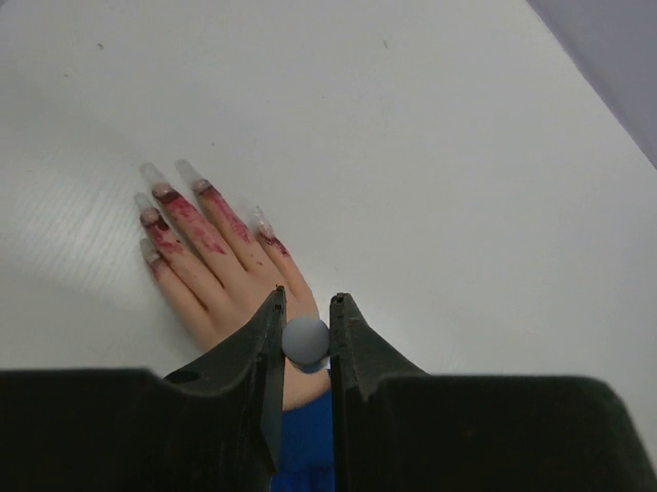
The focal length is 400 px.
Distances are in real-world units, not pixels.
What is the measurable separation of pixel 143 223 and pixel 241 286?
0.242 feet

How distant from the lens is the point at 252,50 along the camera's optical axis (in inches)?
11.76

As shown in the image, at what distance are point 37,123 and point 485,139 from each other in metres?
0.394

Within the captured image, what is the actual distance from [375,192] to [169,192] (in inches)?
6.71

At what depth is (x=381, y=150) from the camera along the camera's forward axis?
356 mm

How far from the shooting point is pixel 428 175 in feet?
1.260

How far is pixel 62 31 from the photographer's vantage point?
0.238 m

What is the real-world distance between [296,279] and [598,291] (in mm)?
463

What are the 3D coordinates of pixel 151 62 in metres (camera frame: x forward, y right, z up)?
(0.262, -0.118, 0.125)

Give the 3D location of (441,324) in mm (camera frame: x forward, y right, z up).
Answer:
(382, 105, -70)

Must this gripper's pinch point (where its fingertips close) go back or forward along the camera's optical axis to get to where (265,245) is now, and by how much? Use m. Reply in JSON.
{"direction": "forward", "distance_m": 0.133}

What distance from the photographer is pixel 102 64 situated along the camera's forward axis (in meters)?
0.247

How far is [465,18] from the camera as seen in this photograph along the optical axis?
427 mm

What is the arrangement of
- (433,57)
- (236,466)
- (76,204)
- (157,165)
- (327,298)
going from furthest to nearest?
1. (433,57)
2. (327,298)
3. (157,165)
4. (76,204)
5. (236,466)

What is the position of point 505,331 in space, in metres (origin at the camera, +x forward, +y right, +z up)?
(0.430, 0.188, -0.087)

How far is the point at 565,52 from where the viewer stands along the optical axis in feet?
1.741

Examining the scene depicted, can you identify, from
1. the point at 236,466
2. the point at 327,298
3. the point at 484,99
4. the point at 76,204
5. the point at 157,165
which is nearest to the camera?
the point at 236,466

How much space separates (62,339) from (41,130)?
121 millimetres

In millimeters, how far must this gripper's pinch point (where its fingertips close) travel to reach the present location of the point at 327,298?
171

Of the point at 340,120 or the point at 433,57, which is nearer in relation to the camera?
the point at 340,120

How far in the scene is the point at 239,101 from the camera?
0.292 meters

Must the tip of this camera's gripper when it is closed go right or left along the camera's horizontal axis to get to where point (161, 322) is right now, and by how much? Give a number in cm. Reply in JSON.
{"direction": "left", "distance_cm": 10.2}

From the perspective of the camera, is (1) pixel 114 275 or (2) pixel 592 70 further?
(2) pixel 592 70

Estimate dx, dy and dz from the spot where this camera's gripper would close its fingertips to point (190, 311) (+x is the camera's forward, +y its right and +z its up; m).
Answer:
(0.090, -0.078, -0.017)

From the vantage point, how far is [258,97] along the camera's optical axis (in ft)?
0.980

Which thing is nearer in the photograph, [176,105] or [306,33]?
[176,105]

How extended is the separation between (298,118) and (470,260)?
22.3 cm
